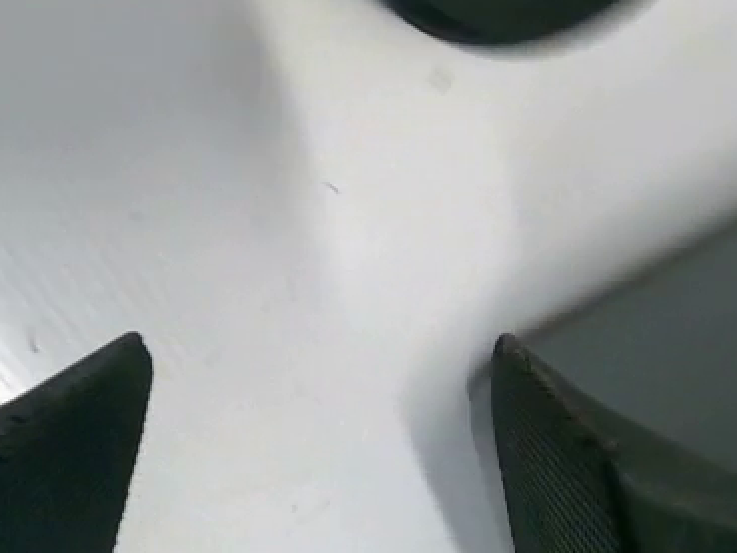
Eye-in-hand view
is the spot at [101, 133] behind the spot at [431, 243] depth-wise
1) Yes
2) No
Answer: 2
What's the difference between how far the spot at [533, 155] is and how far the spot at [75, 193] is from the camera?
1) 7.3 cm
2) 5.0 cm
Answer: 1
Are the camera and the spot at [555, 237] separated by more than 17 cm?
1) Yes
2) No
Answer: 1
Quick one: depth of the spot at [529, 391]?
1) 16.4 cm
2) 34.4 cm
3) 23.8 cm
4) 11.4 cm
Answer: 4
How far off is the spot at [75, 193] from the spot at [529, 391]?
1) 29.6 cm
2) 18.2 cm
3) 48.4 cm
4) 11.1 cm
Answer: 2
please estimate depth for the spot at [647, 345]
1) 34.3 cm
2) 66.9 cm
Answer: 1
